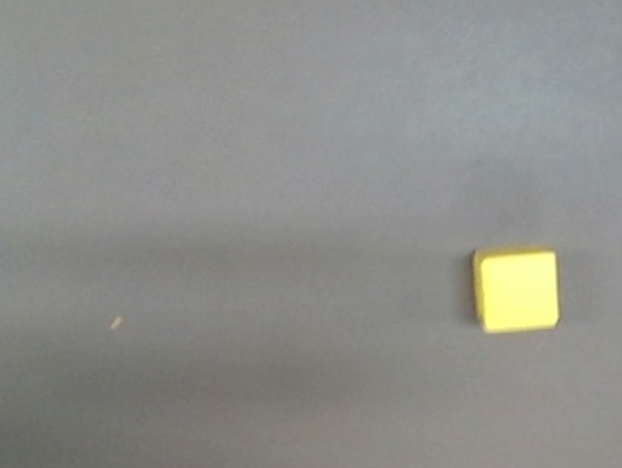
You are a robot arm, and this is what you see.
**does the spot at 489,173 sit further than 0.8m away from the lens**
No.

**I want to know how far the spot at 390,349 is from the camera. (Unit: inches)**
22in.

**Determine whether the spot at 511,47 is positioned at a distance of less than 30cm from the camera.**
No.

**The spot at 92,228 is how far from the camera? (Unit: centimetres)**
57cm.

